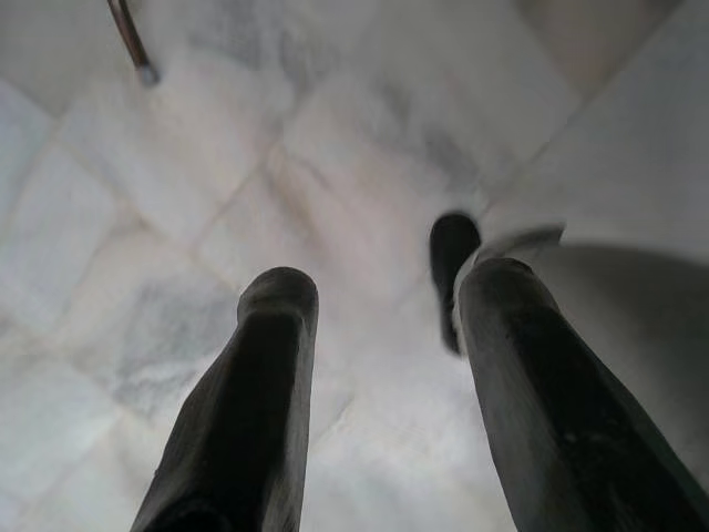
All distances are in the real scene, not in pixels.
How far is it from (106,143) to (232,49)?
0.216 m

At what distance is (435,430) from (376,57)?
0.511 metres

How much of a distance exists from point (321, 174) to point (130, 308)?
334 millimetres

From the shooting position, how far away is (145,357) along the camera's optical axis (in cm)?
65.0

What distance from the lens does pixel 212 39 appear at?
0.598 m

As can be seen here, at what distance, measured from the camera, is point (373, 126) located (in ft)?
1.944

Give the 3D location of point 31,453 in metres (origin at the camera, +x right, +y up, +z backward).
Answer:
(-0.488, -0.280, -0.678)

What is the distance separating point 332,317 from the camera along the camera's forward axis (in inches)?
24.64

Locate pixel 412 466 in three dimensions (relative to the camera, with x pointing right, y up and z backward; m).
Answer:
(0.079, -0.282, -0.641)

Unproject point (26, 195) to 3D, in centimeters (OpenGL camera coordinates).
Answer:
(-46.9, 10.2, -63.8)

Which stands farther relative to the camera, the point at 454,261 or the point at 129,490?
the point at 129,490

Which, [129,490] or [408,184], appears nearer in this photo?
[408,184]

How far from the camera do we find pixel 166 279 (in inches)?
25.01

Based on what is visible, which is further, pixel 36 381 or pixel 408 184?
pixel 36 381

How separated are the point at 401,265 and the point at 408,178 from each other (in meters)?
0.115

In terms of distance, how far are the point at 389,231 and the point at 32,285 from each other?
52.0 centimetres

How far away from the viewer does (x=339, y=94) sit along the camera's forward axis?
0.592m

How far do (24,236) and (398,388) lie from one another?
1.885 ft

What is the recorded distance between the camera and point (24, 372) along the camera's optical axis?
667 mm

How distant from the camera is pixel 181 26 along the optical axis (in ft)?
1.967

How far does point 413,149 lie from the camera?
1.938 ft
